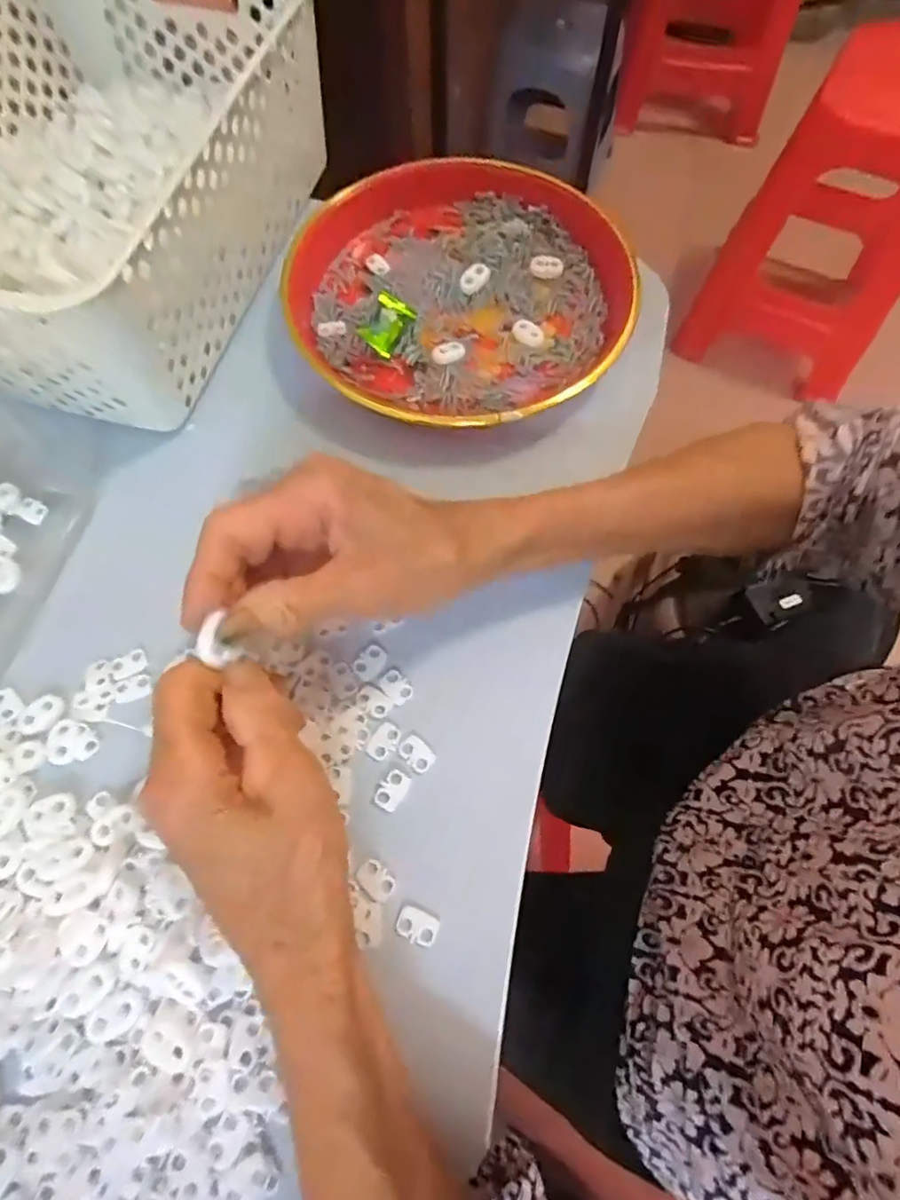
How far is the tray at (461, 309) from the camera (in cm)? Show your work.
Opposite edges: (280, 293), (640, 293)
True size ≈ 23.4 cm
Size in pixels = 640 − 280 = 360 px
Focal length ≈ 600 px
Distance = focal length × true size ÷ size in pixels = 600 × 23.4 ÷ 360 = 39.0 cm
